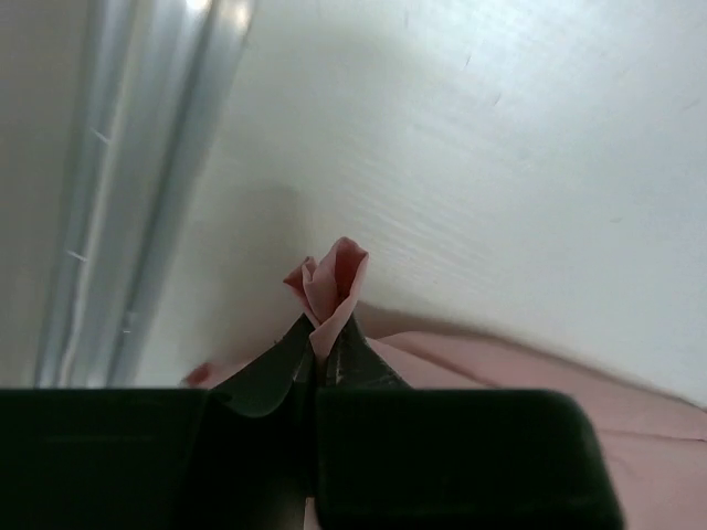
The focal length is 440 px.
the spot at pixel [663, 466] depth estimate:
23.8 cm
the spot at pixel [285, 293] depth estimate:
19.5 cm
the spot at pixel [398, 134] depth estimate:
15.9 cm
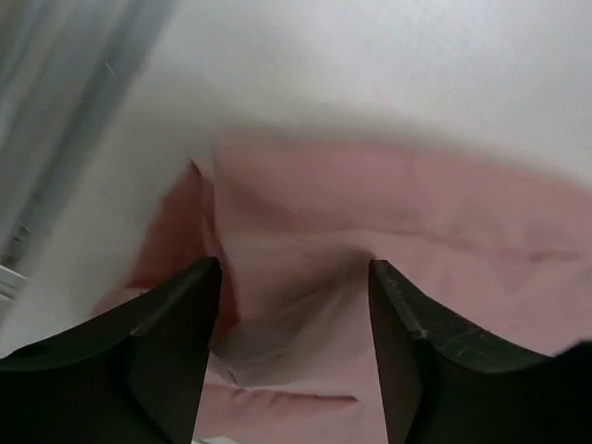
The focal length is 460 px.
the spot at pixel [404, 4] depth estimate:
20.1 cm
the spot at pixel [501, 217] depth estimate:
24.1 cm
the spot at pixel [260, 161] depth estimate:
21.6 cm
